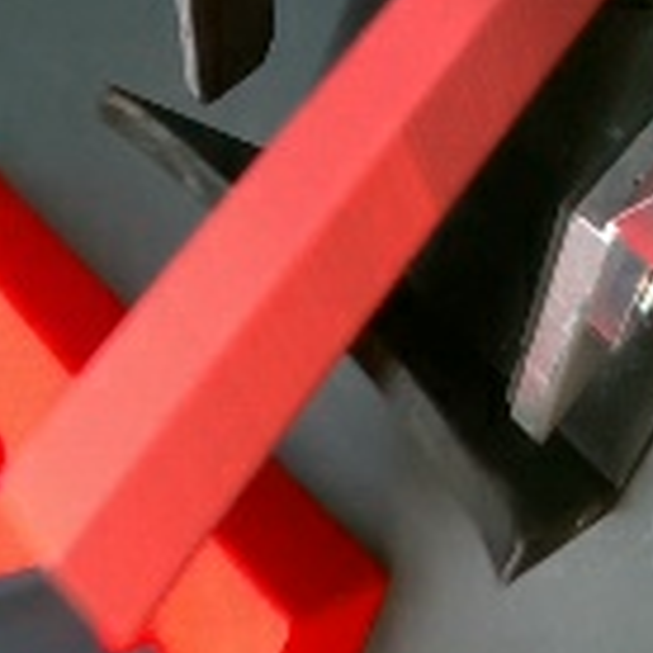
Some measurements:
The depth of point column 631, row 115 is 0.17 metres.
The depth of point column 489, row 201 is 0.19 metres.
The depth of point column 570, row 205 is 0.11 metres.
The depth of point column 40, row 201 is 0.30 metres.
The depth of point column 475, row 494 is 0.13 metres.
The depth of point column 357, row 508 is 0.21 metres.
